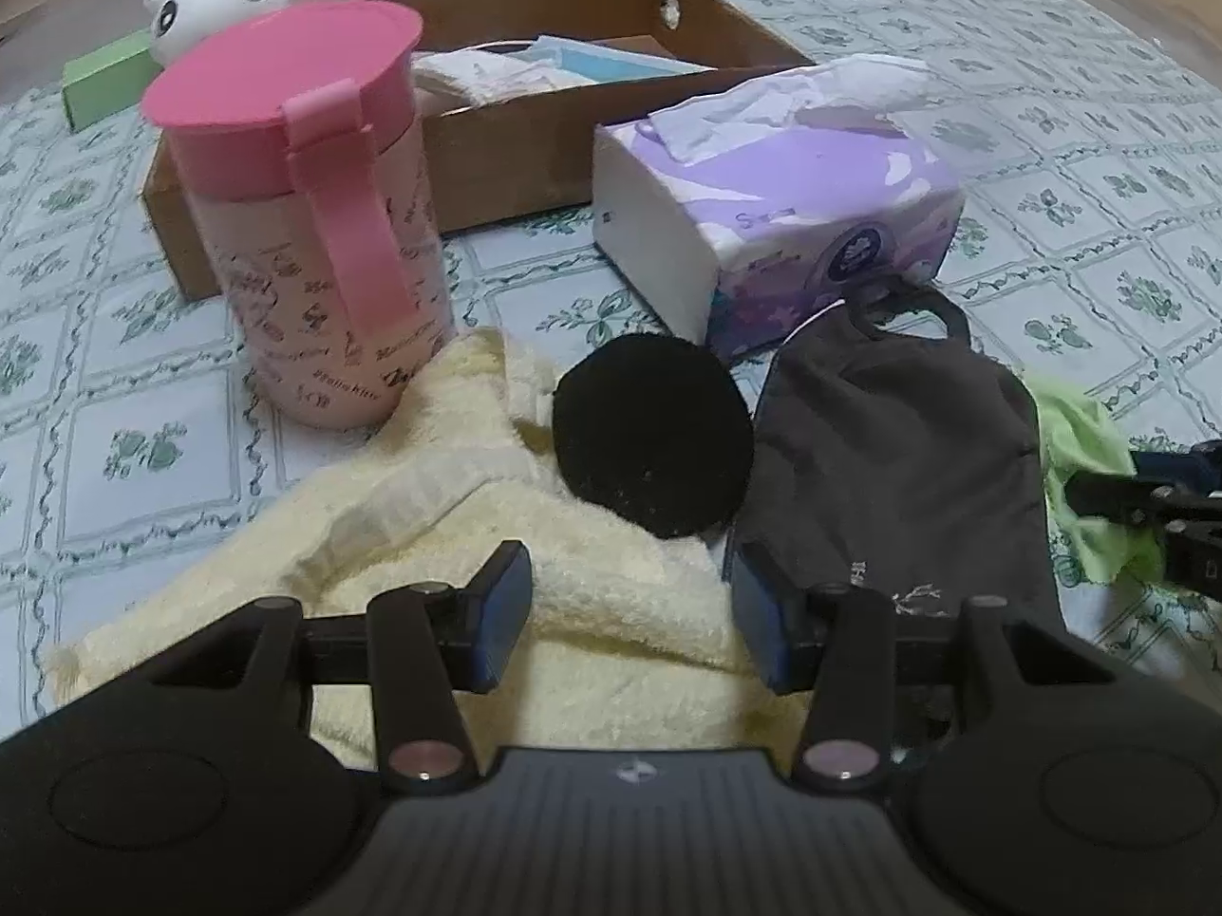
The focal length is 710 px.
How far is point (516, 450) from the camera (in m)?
0.220
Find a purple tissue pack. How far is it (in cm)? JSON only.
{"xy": [787, 212], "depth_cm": 24.7}
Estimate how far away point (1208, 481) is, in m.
0.195
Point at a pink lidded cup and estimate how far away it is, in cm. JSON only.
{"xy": [322, 202], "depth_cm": 17.8}
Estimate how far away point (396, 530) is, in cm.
18.7
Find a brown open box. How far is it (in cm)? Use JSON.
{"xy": [502, 145], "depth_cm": 30.4}
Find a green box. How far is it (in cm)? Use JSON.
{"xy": [108, 79], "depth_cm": 42.5}
